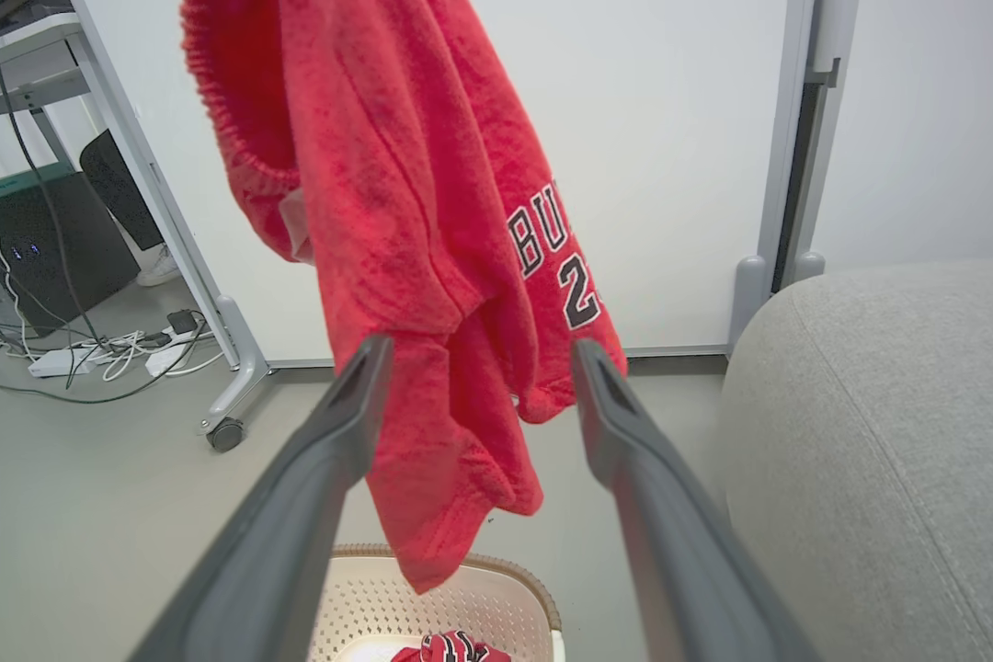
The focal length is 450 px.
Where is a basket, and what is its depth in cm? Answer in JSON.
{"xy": [490, 603], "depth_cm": 44.9}
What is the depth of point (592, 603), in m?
0.526
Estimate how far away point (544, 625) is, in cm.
38.0
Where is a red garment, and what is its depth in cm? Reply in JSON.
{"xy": [404, 145], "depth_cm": 12.0}
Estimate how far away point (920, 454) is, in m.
0.239
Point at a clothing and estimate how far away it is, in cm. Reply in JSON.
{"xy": [102, 162], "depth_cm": 156.7}
